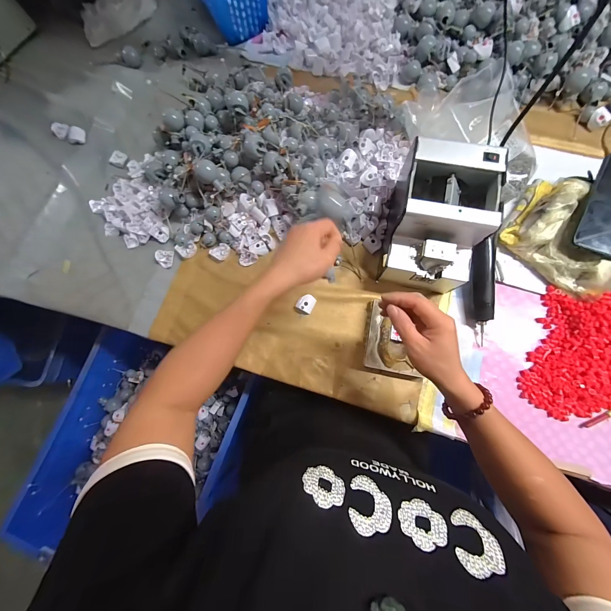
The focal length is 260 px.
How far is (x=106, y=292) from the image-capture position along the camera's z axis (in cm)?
50.4

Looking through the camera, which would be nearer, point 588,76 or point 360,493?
point 360,493

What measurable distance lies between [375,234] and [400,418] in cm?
32.8

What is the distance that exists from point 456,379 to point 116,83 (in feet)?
3.15

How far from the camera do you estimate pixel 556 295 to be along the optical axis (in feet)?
1.49

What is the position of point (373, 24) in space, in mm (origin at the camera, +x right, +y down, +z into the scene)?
(154, -638, 588)

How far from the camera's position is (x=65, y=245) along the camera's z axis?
532 millimetres

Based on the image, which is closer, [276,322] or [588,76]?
[276,322]

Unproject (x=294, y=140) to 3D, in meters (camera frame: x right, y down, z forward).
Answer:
(-0.020, -0.293, 0.461)

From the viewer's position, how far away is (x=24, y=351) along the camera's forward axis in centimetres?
93.3

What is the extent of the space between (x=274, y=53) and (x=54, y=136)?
22.25 inches

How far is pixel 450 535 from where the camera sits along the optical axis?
0.613ft

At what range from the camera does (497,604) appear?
156 mm

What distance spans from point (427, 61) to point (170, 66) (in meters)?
0.63

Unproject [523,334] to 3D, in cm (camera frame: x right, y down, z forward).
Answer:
(38.2, 5.1, 45.3)

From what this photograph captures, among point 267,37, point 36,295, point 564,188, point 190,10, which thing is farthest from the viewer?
point 190,10

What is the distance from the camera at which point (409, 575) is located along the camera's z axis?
168 millimetres

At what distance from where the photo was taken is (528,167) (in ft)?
1.59

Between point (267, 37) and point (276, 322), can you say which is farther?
point (267, 37)

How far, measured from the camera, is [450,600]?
15.8cm

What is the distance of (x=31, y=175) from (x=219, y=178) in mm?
495

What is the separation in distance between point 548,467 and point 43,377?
52.75 inches

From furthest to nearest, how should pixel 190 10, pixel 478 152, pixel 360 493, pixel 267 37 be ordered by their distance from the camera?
pixel 190 10 → pixel 267 37 → pixel 478 152 → pixel 360 493
